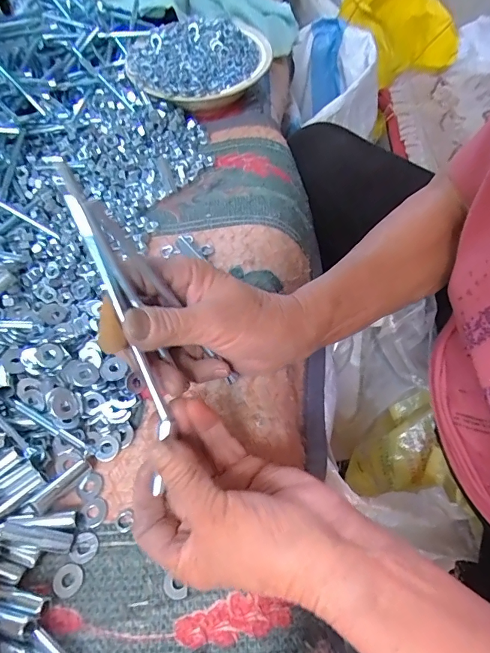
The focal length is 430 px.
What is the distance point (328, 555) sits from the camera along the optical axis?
19.1 cm

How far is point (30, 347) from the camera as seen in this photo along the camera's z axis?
341 mm

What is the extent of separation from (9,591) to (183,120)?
482 mm

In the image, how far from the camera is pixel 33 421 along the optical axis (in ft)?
1.046

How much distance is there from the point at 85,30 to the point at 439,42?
2.668ft

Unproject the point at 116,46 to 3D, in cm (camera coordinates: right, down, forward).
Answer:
(-16.0, -34.8, 57.3)

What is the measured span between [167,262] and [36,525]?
0.187m

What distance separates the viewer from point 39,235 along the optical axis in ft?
1.357

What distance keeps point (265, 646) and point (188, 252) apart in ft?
1.035

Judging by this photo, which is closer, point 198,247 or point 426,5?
point 198,247

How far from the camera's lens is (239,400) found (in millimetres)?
317

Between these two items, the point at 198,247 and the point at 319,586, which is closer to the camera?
the point at 319,586

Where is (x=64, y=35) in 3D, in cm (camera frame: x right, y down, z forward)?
(-21.1, -34.0, 54.3)

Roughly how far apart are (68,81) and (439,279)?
17.88 inches

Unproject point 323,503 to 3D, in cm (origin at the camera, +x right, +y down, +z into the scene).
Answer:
(4.1, 9.3, 21.5)

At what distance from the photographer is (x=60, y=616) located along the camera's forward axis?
0.818 feet

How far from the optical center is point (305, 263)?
436 millimetres

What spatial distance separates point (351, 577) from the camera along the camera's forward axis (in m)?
0.188

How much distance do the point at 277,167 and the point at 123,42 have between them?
27.4 centimetres

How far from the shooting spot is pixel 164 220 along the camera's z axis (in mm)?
440

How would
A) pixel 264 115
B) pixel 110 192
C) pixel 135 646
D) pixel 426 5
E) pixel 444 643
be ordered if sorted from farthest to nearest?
pixel 426 5
pixel 264 115
pixel 110 192
pixel 135 646
pixel 444 643

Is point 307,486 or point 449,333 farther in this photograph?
point 449,333

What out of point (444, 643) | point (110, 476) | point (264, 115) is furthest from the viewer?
point (264, 115)
